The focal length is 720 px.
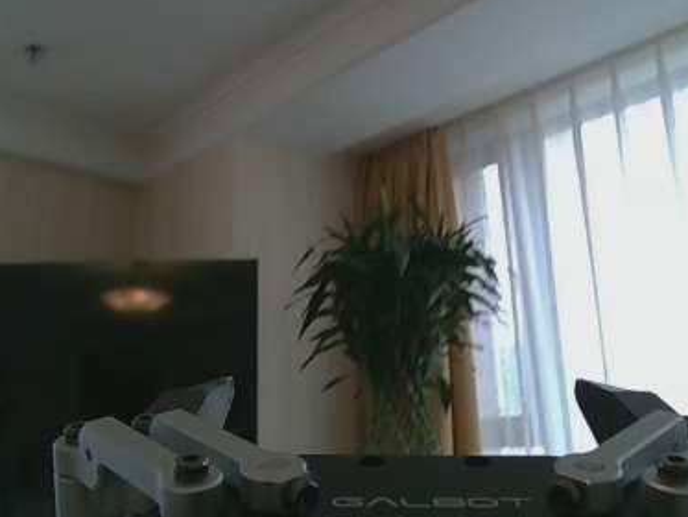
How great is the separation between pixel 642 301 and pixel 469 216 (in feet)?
2.887

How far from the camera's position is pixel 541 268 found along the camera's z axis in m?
2.867

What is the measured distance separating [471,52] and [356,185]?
1136 millimetres

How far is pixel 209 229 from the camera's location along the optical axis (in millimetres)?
3148

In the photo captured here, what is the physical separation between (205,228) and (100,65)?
2.620 feet

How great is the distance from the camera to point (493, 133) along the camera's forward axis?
3140 mm

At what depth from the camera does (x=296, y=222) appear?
10.607 feet

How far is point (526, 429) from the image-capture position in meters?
2.826

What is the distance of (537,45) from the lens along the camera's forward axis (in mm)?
2499

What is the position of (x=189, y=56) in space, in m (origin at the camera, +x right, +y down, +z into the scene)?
(-0.631, -0.829, 2.943)

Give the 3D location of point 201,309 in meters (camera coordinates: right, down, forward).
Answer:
(-0.529, 0.187, 2.744)

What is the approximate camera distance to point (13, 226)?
3334 millimetres

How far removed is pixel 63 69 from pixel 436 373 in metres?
1.970

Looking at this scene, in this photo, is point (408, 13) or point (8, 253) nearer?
point (408, 13)

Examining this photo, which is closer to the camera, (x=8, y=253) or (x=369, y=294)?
(x=369, y=294)

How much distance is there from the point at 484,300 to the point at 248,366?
34.89 inches

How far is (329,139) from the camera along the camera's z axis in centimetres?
325.3

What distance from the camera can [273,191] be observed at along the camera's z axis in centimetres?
318.1

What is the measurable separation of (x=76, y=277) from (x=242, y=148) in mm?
861

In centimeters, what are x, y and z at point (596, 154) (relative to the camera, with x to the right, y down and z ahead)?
(98.1, -40.5, 274.7)
